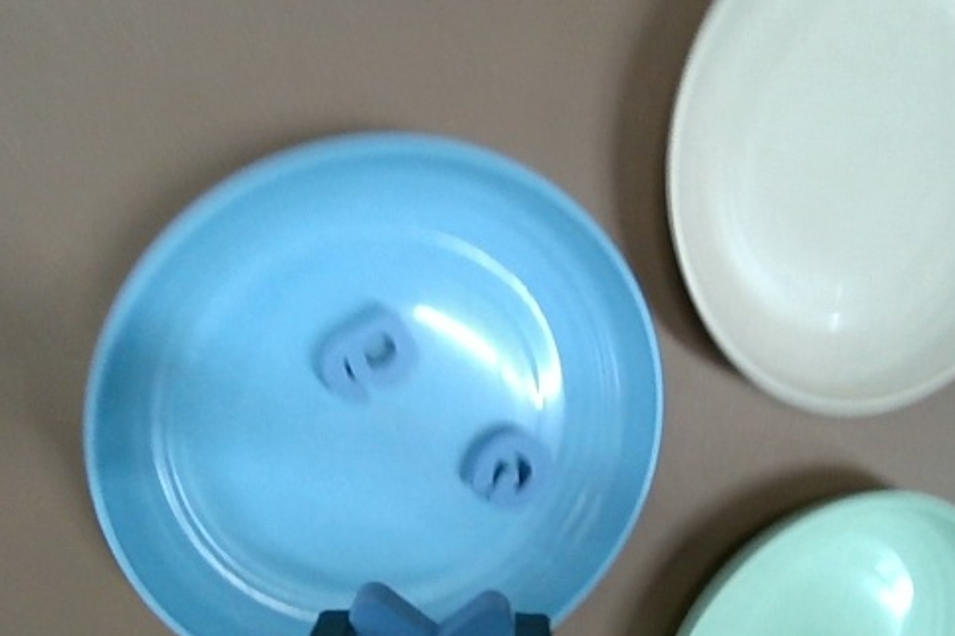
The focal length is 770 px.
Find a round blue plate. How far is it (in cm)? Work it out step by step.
Location: (266, 480)
Endpoints: (86, 455), (653, 334)
Apparent size = √((653 − 86)² + (455 − 334)²) = 580 px
Real size ≈ 19.0 cm
Distance from the camera = focal length × real size / apparent size = 770 × 19.0 / 580 = 25.2 cm
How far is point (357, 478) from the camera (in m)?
0.28
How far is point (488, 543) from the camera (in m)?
0.30
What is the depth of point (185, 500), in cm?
25.8
